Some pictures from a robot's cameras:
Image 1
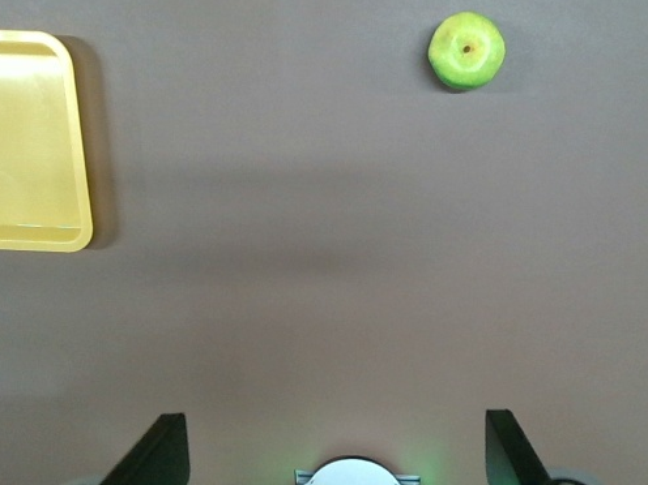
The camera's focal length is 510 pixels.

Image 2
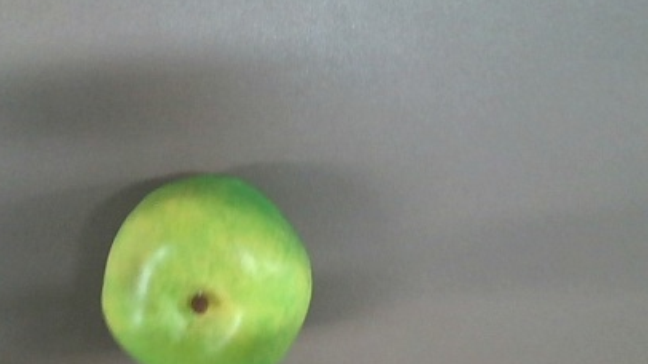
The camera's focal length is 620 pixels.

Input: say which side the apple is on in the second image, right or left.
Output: Left
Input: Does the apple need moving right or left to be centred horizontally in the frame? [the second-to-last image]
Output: Left
